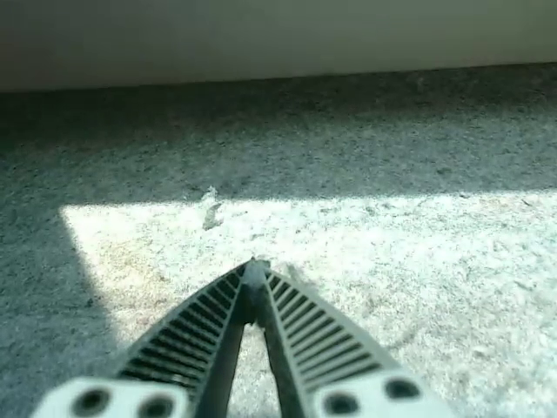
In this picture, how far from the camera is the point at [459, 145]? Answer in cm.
Around 34 centimeters.
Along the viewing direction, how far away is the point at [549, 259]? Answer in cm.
Close to 25 centimeters.
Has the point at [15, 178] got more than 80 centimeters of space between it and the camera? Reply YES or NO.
NO
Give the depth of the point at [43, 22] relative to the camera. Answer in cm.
42 centimeters, roughly.
